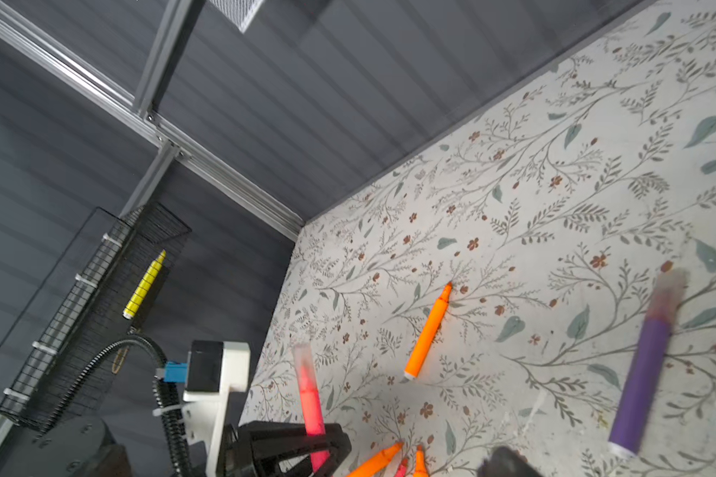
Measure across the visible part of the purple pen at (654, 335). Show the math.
Actual span ≈ 13.9 cm
Opposite edges: (619, 457), (674, 269)
Span in the image = √((674 − 619)² + (457 − 269)²) = 196 px
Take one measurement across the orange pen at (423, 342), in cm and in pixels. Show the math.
Actual span ≈ 12.1 cm
Opposite edges: (408, 378), (450, 282)
Span in the image = √((450 − 408)² + (378 − 282)²) = 105 px
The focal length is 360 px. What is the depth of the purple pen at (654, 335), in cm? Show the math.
Distance = focal length × actual span / span in the image = 360 × 13.9 / 196 = 25.5 cm
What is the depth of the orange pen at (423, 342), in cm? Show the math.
Distance = focal length × actual span / span in the image = 360 × 12.1 / 105 = 41.5 cm
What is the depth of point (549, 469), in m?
0.289
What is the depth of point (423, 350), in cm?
43.4
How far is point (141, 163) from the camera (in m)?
0.817
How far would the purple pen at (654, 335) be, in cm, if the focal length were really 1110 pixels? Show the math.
Distance = focal length × actual span / span in the image = 1110 × 13.9 / 196 = 78.7 cm
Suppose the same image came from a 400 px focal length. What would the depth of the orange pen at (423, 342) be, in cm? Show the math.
Distance = focal length × actual span / span in the image = 400 × 12.1 / 105 = 46.1 cm
